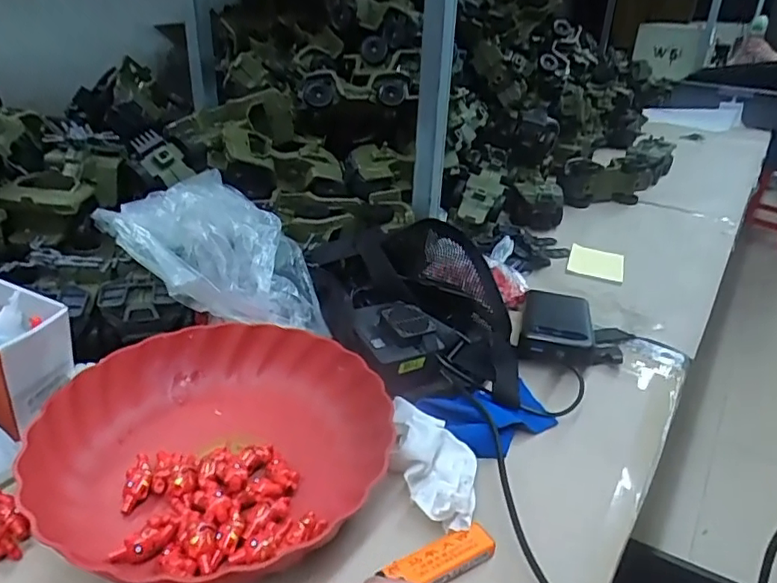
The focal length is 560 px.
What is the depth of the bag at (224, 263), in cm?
54.0
